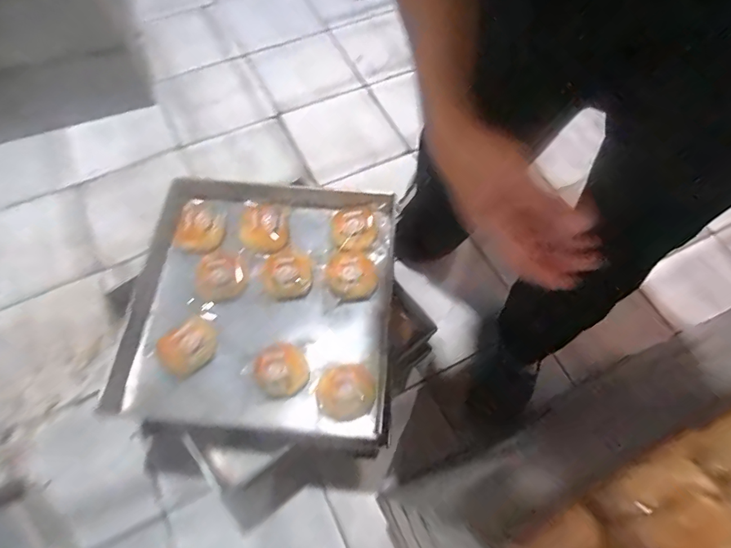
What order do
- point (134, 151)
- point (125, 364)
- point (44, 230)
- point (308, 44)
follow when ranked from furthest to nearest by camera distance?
point (308, 44)
point (134, 151)
point (44, 230)
point (125, 364)

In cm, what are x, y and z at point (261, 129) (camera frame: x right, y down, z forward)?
(-32.1, -44.7, 138.7)

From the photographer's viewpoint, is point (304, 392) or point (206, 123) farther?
point (206, 123)

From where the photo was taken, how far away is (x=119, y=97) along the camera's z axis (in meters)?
1.458

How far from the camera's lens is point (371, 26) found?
1.575 m

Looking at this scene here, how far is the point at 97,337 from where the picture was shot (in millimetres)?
1075

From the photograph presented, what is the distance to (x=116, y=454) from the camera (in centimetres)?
96.3

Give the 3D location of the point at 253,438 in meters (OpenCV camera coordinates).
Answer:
(-0.181, 0.265, 0.725)

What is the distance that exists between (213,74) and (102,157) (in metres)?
0.454

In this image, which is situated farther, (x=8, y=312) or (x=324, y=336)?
(x=8, y=312)

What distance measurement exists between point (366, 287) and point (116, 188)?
2.848ft

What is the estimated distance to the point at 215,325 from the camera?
804 millimetres

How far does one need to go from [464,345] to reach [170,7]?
5.137ft

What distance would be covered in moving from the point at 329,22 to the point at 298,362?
1366mm

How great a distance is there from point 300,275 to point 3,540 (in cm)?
75.1

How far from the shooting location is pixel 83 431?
96.8 centimetres

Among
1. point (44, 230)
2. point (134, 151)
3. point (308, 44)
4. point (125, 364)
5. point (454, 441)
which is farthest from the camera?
point (308, 44)

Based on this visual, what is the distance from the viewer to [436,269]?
44.54 inches

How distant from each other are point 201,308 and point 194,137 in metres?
0.732

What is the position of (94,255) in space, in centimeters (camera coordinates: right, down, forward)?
(-70.3, -4.7, 116.5)

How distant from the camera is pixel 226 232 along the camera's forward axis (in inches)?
35.60

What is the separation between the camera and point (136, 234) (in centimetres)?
119.9

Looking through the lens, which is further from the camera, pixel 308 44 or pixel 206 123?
pixel 308 44
